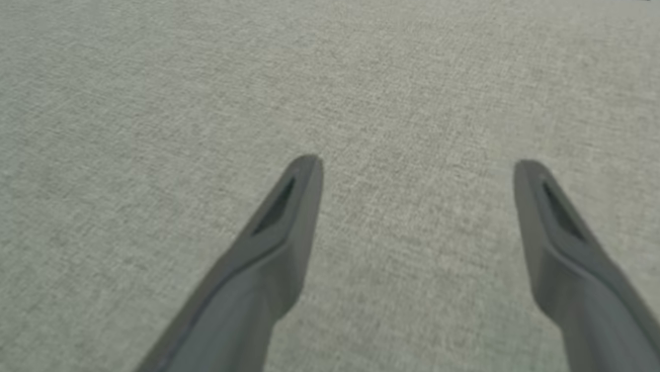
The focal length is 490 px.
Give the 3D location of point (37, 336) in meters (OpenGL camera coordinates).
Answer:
(-0.066, -0.034, -0.125)

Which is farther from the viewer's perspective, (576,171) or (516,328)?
(576,171)

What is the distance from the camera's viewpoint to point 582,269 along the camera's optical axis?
7.3cm

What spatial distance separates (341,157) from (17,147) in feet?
0.357

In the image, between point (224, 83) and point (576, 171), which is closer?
point (576, 171)

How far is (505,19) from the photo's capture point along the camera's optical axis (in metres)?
0.218

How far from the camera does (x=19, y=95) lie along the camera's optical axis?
20.3cm

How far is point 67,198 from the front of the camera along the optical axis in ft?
0.515

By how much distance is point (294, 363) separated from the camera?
0.109 m

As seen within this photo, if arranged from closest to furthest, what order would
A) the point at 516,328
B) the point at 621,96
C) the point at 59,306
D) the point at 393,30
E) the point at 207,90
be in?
the point at 516,328 → the point at 59,306 → the point at 621,96 → the point at 207,90 → the point at 393,30

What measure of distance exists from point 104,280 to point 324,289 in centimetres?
5.5

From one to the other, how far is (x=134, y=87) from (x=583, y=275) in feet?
0.578

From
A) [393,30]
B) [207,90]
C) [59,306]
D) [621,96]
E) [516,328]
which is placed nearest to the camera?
[516,328]

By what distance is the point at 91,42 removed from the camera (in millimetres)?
231

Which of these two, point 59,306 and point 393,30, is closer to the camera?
point 59,306

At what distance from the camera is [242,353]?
0.074 m

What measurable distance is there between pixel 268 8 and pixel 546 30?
0.136m

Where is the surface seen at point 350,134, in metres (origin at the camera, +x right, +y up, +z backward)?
(0.007, 0.017, -0.160)

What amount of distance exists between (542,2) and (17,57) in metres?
0.246

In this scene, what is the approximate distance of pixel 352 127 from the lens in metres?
0.164

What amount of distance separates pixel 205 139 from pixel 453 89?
0.088m

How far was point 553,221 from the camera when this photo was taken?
0.083 meters

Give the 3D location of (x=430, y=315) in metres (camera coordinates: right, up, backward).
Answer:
(0.023, -0.029, -0.111)
